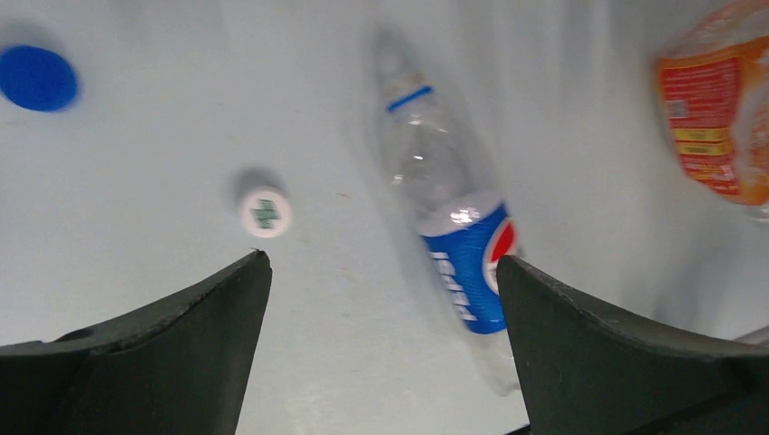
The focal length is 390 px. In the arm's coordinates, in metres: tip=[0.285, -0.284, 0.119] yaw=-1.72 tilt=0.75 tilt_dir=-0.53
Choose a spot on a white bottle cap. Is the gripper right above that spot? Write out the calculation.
White bottle cap: pixel (265, 211)
Spot straight below the gripper: (326, 213)
Error right in the image ~ -0.038 m
Error up in the image ~ 0.005 m
Image right, in the arm's axes = (cos(yaw), sin(yaw)) = (cos(-1.72), sin(-1.72)) = (-0.149, -0.989)
Image up, in the arm's axes = (-sin(yaw), cos(yaw)) = (0.989, -0.149)
Move = error right * image right + error up * image up = -0.038 * (-0.149, -0.989) + 0.005 * (0.989, -0.149) = (0.011, 0.037) m
Target = tip + move = (0.285, -0.284) + (0.011, 0.037) = (0.296, -0.247) m
Length of the move = sqrt(0.011**2 + 0.037**2) = 0.039 m
Lined up (within 0.02 m)? 0.039 >= 0.02, so no
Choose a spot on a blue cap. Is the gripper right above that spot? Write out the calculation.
Blue cap: pixel (36, 78)
Spot straight below the gripper: (326, 213)
Error right in the image ~ -0.140 m
Error up in the image ~ 0.076 m
Image right, in the arm's axes = (cos(yaw), sin(yaw)) = (cos(-1.72), sin(-1.72)) = (-0.149, -0.989)
Image up, in the arm's axes = (-sin(yaw), cos(yaw)) = (0.989, -0.149)
Move = error right * image right + error up * image up = -0.140 * (-0.149, -0.989) + 0.076 * (0.989, -0.149) = (0.096, 0.127) m
Target = tip + move = (0.285, -0.284) + (0.096, 0.127) = (0.381, -0.157) m
Length of the move = sqrt(0.096**2 + 0.127**2) = 0.159 m
Lined up (within 0.02 m)? 0.159 >= 0.02, so no
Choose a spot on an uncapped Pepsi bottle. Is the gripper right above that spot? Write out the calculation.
Uncapped Pepsi bottle: pixel (458, 241)
Spot straight below the gripper: (326, 213)
Error right in the image ~ 0.070 m
Error up in the image ~ -0.013 m
Image right, in the arm's axes = (cos(yaw), sin(yaw)) = (cos(-1.72), sin(-1.72)) = (-0.149, -0.989)
Image up, in the arm's axes = (-sin(yaw), cos(yaw)) = (0.989, -0.149)
Move = error right * image right + error up * image up = 0.070 * (-0.149, -0.989) + (-0.013) * (0.989, -0.149) = (-0.023, -0.067) m
Target = tip + move = (0.285, -0.284) + (-0.023, -0.067) = (0.262, -0.351) m
Length of the move = sqrt((-0.023)**2 + (-0.067)**2) = 0.071 m
Lined up (within 0.02 m)? 0.071 >= 0.02, so no
